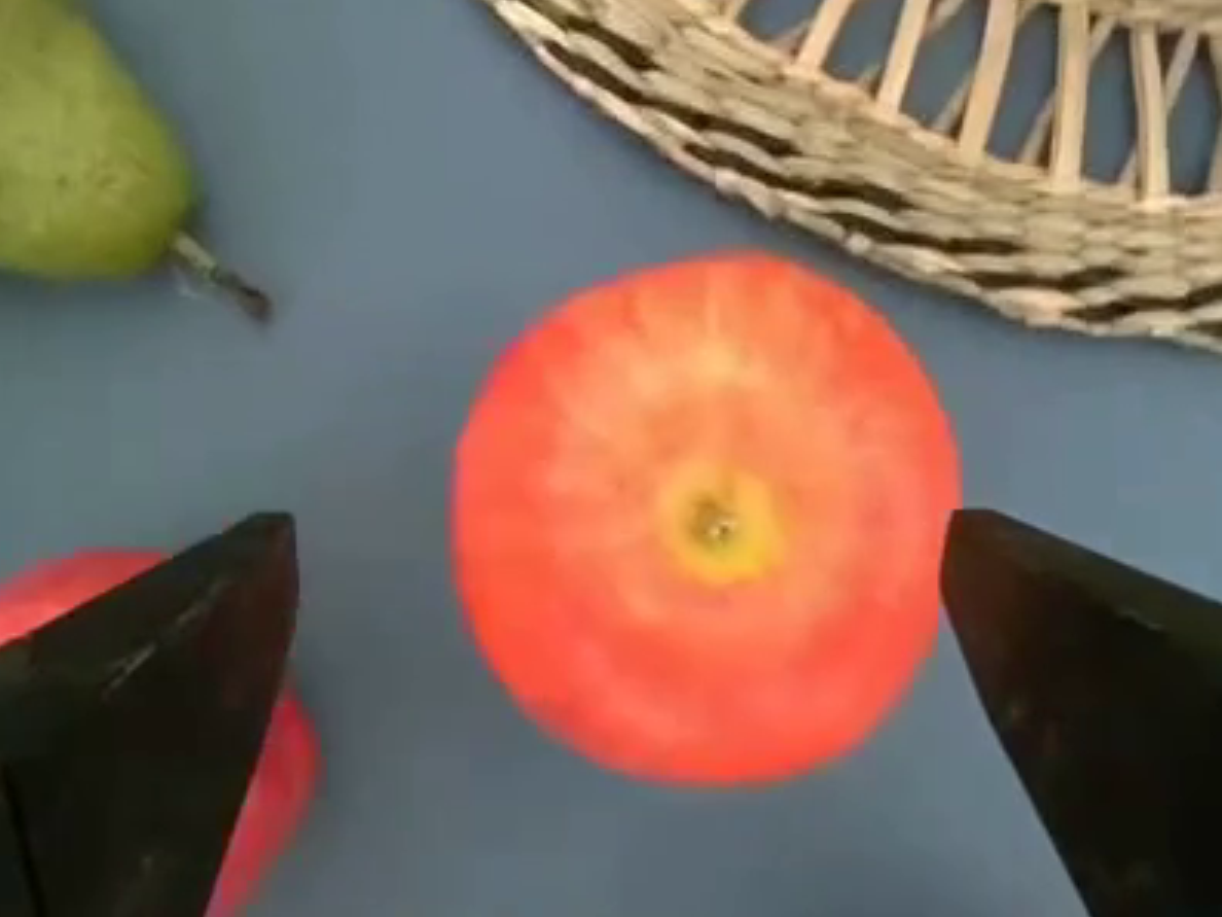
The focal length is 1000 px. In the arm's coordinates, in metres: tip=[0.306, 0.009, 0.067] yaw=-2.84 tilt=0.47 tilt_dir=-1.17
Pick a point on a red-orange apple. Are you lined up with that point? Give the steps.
Red-orange apple: at (705, 520)
Going straight down, the gripper lands at: (612, 540)
Gap right in the image ≈ 0.011 m
Gap up in the image ≈ 0.003 m
Image right, in the arm's axes = (cos(yaw), sin(yaw)) = (cos(-2.84), sin(-2.84)) = (-0.955, -0.297)
Image up, in the arm's axes = (-sin(yaw), cos(yaw)) = (0.297, -0.955)
Move = gap right · image right + gap up · image up = 0.011 · (-0.955, -0.297) + 0.003 · (0.297, -0.955) = (-0.010, -0.006) m
New position = tip + move = (0.306, 0.009) + (-0.010, -0.006) = (0.296, 0.003) m
Distance to move = √((-0.010)² + (-0.006)²) = 0.012 m
Lined up (within 0.02 m)? 0.012 < 0.02, so yes
